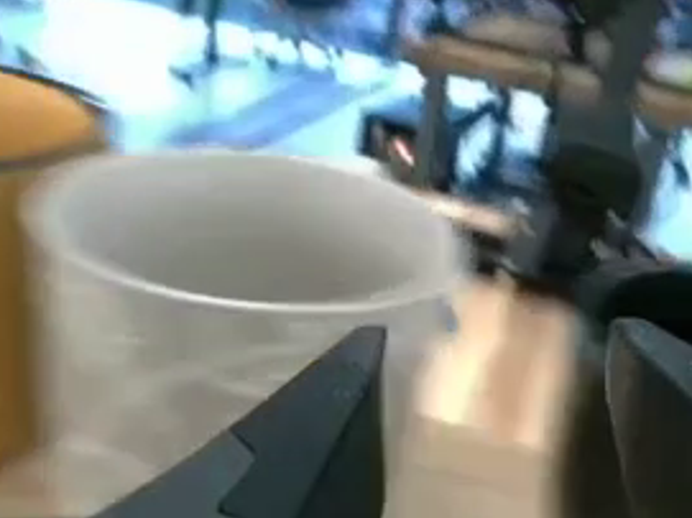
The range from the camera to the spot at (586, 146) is 726 millimeters.
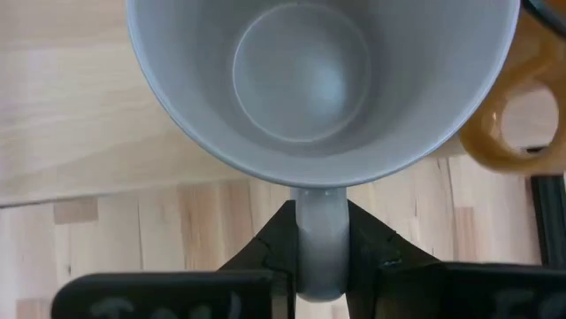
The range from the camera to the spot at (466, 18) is 85 millimeters.
